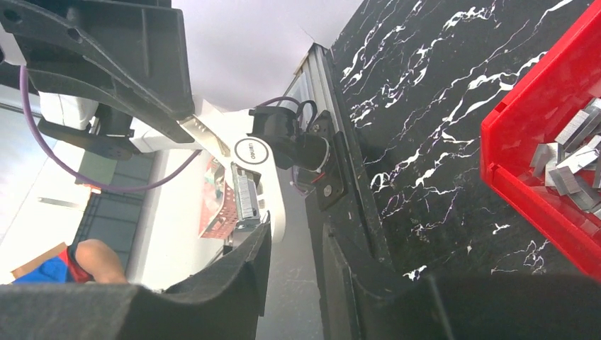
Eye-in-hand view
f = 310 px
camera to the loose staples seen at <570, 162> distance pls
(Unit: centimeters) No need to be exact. About 23 centimeters
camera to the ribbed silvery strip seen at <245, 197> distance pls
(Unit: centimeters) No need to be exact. About 17 centimeters
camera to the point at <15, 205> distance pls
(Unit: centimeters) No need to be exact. About 213 centimeters
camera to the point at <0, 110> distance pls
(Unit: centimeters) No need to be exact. About 230 centimeters
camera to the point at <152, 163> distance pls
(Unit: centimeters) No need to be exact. About 232 centimeters
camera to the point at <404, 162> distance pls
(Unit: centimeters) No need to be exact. About 40 centimeters
